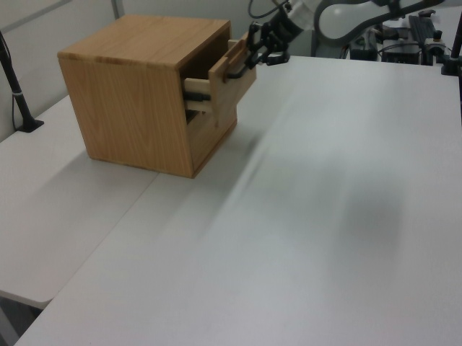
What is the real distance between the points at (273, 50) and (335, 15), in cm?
24.7
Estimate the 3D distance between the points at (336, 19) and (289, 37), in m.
0.19
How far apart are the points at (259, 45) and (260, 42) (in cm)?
0.7
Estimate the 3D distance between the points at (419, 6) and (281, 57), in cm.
36.5
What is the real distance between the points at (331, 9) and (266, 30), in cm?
23.2
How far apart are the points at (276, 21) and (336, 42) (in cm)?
20.0
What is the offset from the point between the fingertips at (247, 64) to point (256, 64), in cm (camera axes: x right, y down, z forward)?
2.2, 0.4, -1.5
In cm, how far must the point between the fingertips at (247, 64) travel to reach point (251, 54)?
3.6
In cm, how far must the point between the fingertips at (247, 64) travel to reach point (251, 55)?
3.7
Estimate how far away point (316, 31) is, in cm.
92.4
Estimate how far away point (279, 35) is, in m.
1.05
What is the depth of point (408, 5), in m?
0.83
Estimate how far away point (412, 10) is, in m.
0.83
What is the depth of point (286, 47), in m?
1.09
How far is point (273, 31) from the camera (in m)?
1.05
